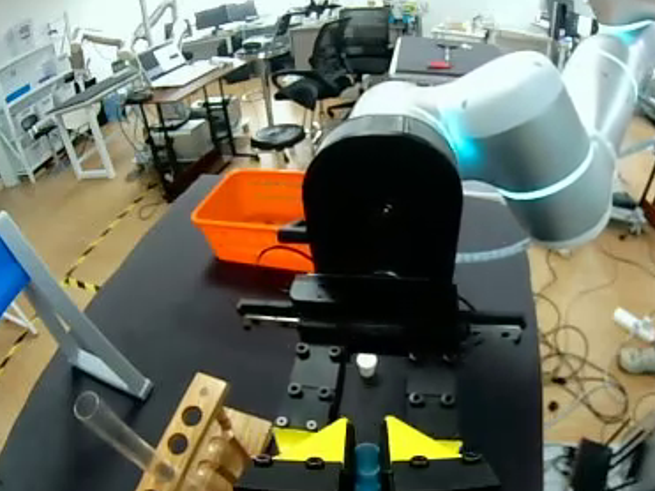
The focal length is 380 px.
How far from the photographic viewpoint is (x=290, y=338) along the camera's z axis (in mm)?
467

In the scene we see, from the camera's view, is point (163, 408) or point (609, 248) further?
point (609, 248)

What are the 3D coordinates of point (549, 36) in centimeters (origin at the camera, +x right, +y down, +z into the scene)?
(262.4, -269.0, 351.1)

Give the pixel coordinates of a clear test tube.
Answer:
[120, 435]

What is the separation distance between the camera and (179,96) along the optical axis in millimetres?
1698

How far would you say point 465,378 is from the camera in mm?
395

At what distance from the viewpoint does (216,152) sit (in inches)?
104.57

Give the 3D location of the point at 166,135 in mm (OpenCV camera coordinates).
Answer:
(-975, -678, 2058)

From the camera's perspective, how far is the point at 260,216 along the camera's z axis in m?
0.67

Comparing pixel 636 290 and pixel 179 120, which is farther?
pixel 179 120

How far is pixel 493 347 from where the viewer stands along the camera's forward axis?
1.393 feet

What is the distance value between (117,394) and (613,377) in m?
1.55

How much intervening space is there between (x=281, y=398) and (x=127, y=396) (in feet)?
0.69

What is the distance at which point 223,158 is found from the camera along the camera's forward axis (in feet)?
8.86

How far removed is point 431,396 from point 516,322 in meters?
0.05

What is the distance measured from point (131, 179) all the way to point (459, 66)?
8.132 ft

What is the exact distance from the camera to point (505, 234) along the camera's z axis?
59.4 centimetres

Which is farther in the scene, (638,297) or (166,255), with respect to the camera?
(638,297)
